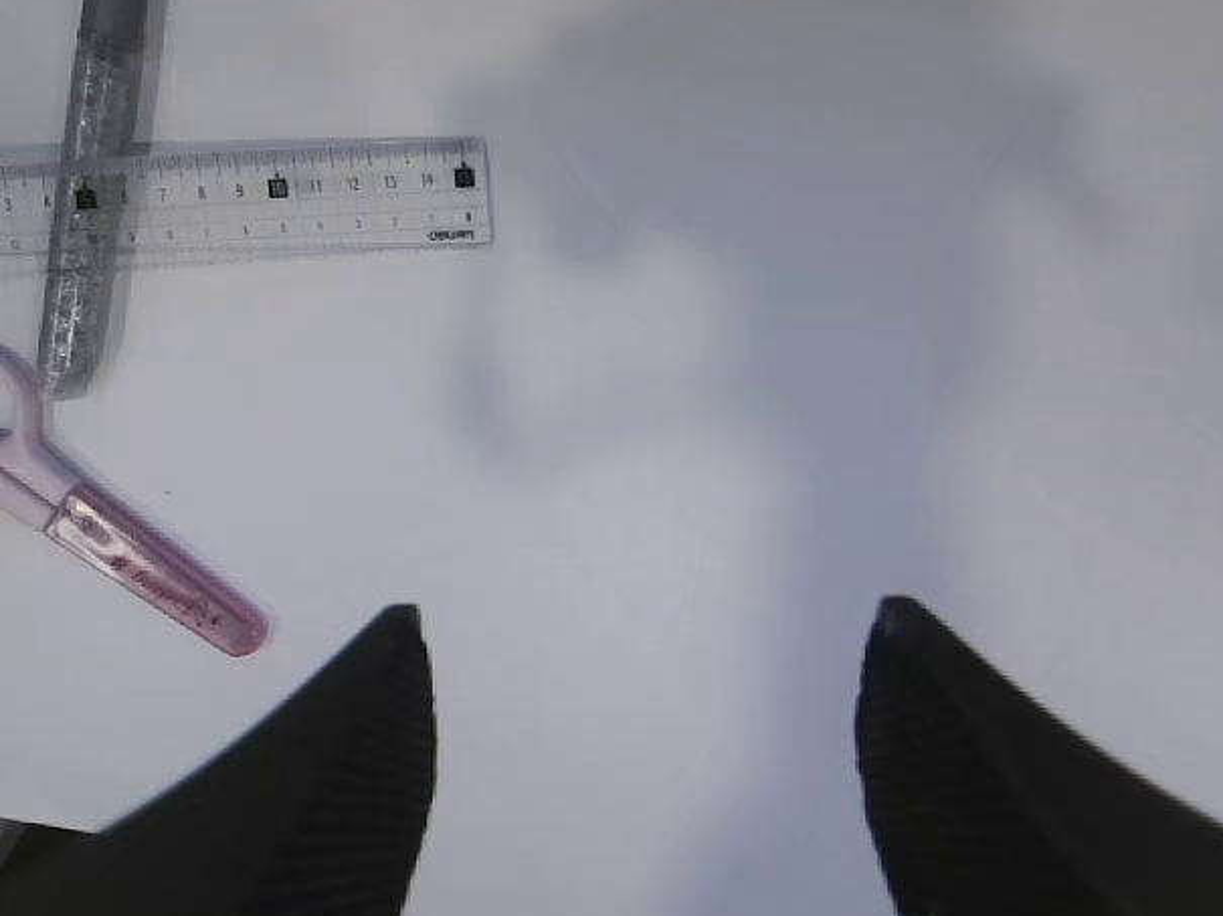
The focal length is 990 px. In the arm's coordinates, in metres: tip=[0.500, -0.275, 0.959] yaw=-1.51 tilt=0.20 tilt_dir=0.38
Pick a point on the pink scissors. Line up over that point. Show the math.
Pink scissors: pixel (47, 494)
Going straight down, the gripper lands at: (668, 373)
Error right in the picture ≈ -0.181 m
Error up in the picture ≈ -0.036 m
Picture right, in the arm's axes = (cos(yaw), sin(yaw)) = (cos(-1.51), sin(-1.51)) = (0.061, -0.998)
Picture up, in the arm's axes = (-sin(yaw), cos(yaw)) = (0.998, 0.061)
Move = error right × picture right + error up × picture up = -0.181 × (0.061, -0.998) + (-0.036) × (0.998, 0.061) = (-0.047, 0.178) m
Target = tip + move = (0.500, -0.275) + (-0.047, 0.178) = (0.453, -0.097) m
Distance to move = √((-0.047)² + 0.178²) = 0.184 m
Lined up already (within 0.02 m)? 0.184 ≥ 0.02, so no
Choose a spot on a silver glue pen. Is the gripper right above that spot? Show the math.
Silver glue pen: pixel (114, 13)
Going straight down, the gripper lands at: (668, 373)
Error right in the picture ≈ -0.146 m
Error up in the picture ≈ 0.096 m
Picture right, in the arm's axes = (cos(yaw), sin(yaw)) = (cos(-1.51), sin(-1.51)) = (0.061, -0.998)
Picture up, in the arm's axes = (-sin(yaw), cos(yaw)) = (0.998, 0.061)
Move = error right × picture right + error up × picture up = -0.146 × (0.061, -0.998) + 0.096 × (0.998, 0.061) = (0.087, 0.152) m
Target = tip + move = (0.500, -0.275) + (0.087, 0.152) = (0.587, -0.123) m
Distance to move = √(0.087² + 0.152²) = 0.175 m
Lined up (within 0.02 m)? 0.175 ≥ 0.02, so no
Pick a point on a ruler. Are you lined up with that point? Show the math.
Ruler: pixel (245, 201)
Going straight down, the gripper lands at: (668, 373)
Error right in the picture ≈ -0.117 m
Error up in the picture ≈ 0.048 m
Picture right, in the arm's axes = (cos(yaw), sin(yaw)) = (cos(-1.51), sin(-1.51)) = (0.061, -0.998)
Picture up, in the arm's axes = (-sin(yaw), cos(yaw)) = (0.998, 0.061)
Move = error right × picture right + error up × picture up = -0.117 × (0.061, -0.998) + 0.048 × (0.998, 0.061) = (0.041, 0.120) m
Target = tip + move = (0.500, -0.275) + (0.041, 0.120) = (0.541, -0.155) m
Distance to move = √(0.041² + 0.120²) = 0.127 m
Lined up (within 0.02 m)? 0.127 ≥ 0.02, so no
